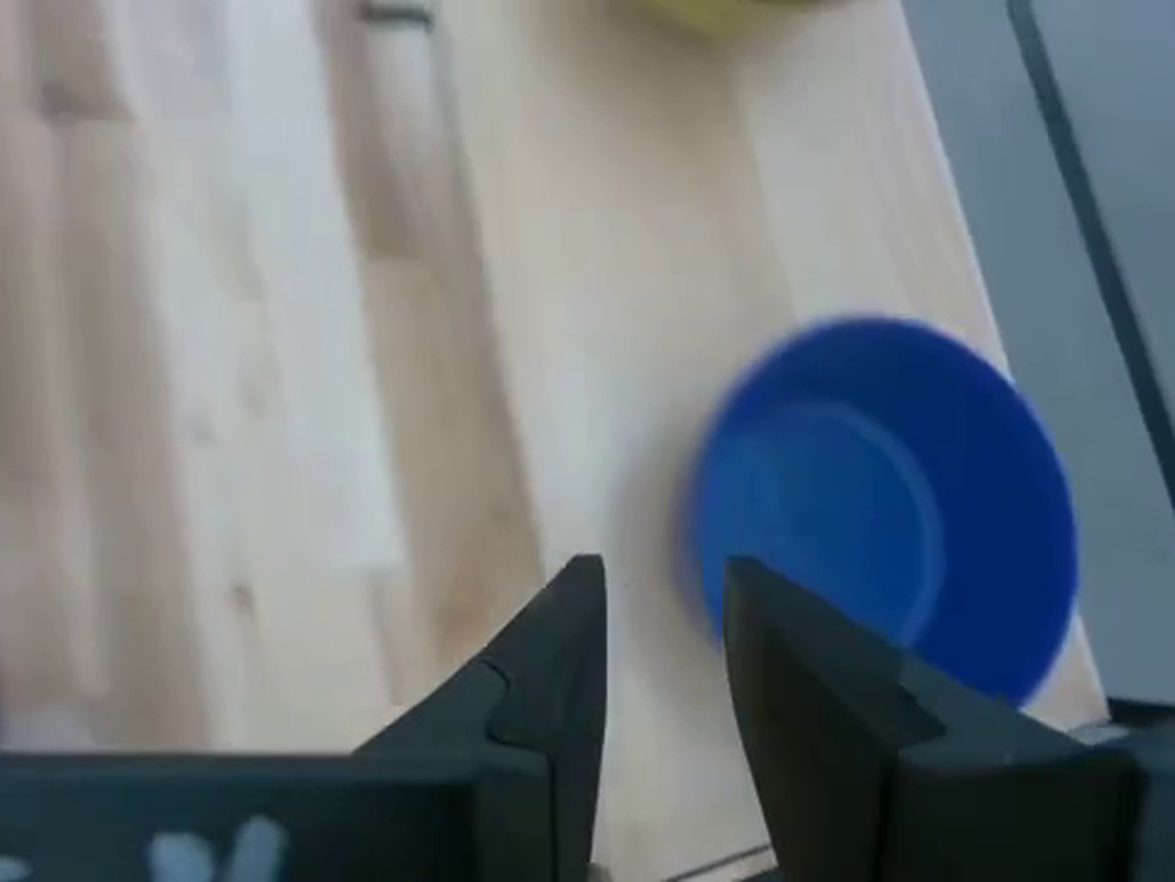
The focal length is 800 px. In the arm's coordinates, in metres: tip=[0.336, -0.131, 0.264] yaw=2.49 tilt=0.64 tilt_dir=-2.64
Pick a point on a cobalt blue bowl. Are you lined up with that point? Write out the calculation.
Cobalt blue bowl: at (887, 501)
Where the gripper would land if it went straight down: (437, 607)
Gap right in the image ≈ 0.140 m
Gap up in the image ≈ 0.036 m
Image right, in the arm's axes = (cos(yaw), sin(yaw)) = (cos(2.49), sin(2.49)) = (-0.795, 0.606)
Image up, in the arm's axes = (-sin(yaw), cos(yaw)) = (-0.606, -0.795)
Move = gap right × image right + gap up × image up = 0.140 × (-0.795, 0.606) + 0.036 × (-0.606, -0.795) = (-0.133, 0.056) m
New position = tip + move = (0.336, -0.131) + (-0.133, 0.056) = (0.203, -0.075) m
Length of the move = √((-0.133)² + 0.056²) = 0.144 m
Lined up (within 0.02 m)? 0.144 ≥ 0.02, so no
